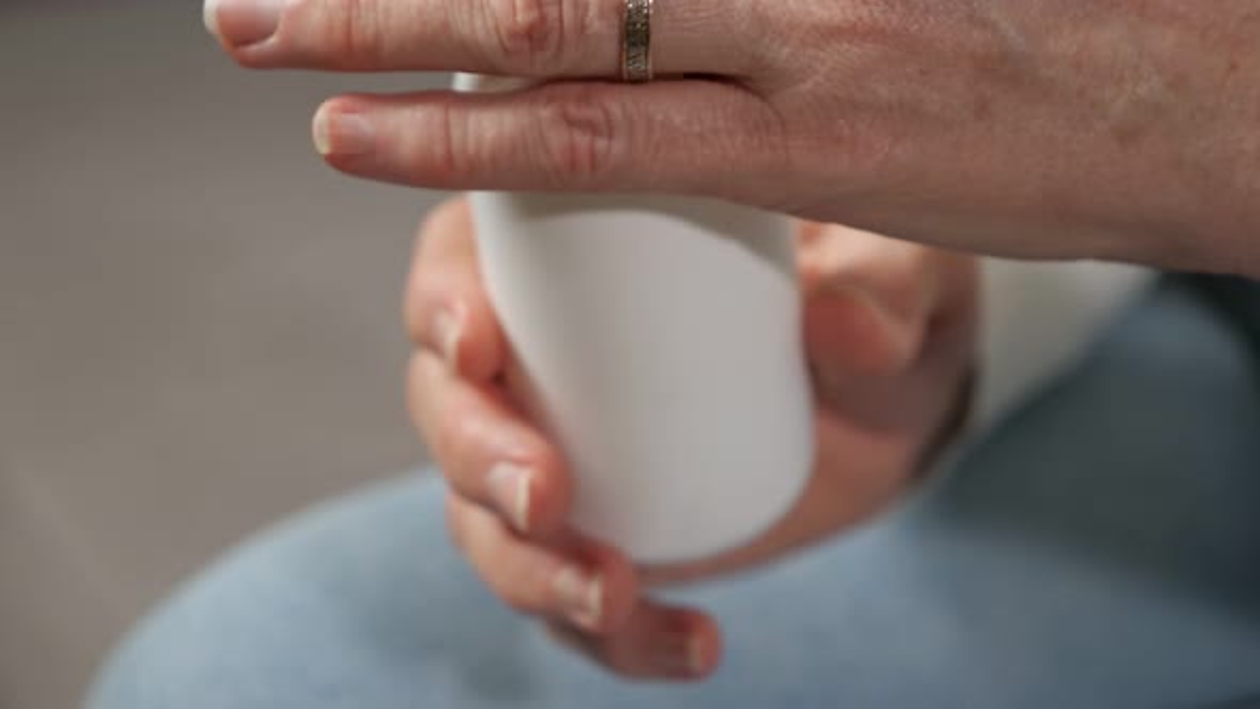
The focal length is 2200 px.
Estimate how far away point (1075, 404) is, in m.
0.602
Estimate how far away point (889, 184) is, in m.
0.412
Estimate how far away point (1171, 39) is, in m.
0.410
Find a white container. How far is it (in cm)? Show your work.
Location: (658, 359)
Edges: (500, 82), (752, 534)
Apparent size = sqrt((752 - 500)^2 + (534 - 82)^2) = 518 px
True size ≈ 10.3 cm
Distance from the camera = focal length * true size / apparent size = 2200 * 10.3 / 518 = 43.7 cm
